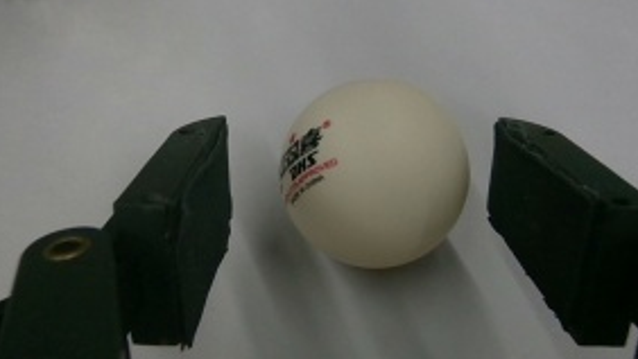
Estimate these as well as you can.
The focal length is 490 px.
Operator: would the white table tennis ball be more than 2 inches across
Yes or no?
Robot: No.
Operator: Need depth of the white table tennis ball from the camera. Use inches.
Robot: 3.4
